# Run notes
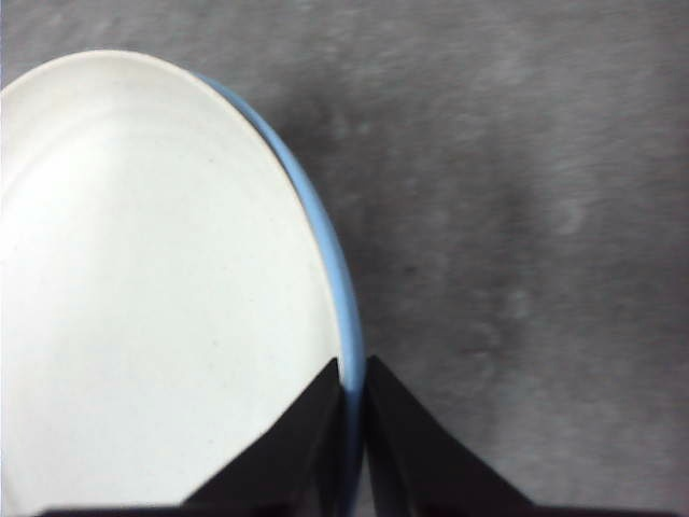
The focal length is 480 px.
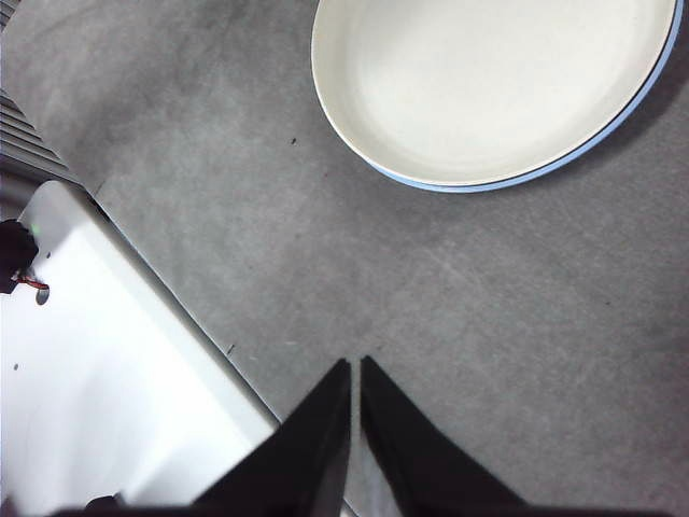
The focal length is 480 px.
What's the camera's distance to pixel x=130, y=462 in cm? about 36.1 cm
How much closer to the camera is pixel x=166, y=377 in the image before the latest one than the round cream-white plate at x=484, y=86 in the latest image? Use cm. 14.2 cm
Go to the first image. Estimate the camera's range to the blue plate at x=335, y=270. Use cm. about 11.5 cm
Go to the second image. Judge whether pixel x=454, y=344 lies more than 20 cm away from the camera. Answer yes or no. yes
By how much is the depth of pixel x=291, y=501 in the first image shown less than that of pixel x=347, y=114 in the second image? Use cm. 25.4 cm
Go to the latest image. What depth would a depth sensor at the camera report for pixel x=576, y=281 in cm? about 25.3 cm
